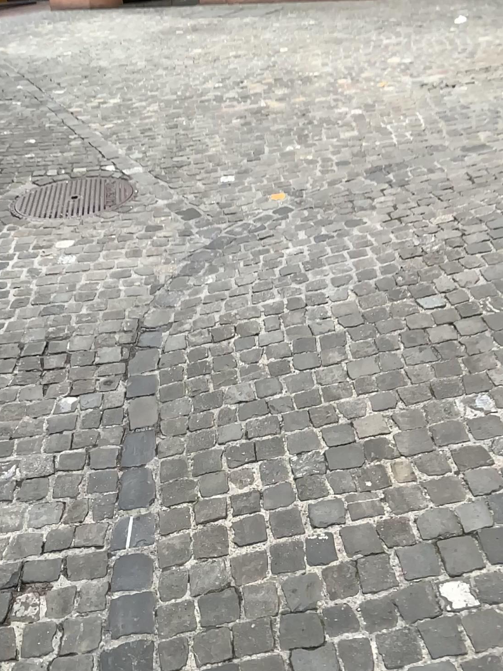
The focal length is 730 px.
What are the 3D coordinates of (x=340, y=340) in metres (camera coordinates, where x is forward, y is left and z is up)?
(2.61, -0.32, -0.02)

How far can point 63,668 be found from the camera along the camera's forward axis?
5.54 feet

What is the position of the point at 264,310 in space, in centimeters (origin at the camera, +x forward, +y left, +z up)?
(290, -5, 10)

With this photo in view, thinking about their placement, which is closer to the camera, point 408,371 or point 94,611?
point 94,611

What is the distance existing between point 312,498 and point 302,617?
375 millimetres

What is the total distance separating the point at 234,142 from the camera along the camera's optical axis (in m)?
4.92

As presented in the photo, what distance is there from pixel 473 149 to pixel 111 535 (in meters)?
3.25

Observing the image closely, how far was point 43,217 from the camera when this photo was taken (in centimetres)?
413

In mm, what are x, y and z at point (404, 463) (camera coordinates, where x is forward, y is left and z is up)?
(2042, -431, -359)

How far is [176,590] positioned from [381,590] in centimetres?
50

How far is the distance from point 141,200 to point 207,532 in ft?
8.63

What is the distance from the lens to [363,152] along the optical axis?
4.46 meters

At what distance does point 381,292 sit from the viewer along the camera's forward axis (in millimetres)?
2834

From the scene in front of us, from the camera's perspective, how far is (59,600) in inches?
72.8

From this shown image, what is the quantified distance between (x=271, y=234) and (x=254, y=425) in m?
1.44

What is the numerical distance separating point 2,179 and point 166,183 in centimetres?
115

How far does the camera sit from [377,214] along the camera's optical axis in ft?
11.6

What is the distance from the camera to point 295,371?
252 cm

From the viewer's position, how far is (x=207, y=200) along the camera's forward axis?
160 inches
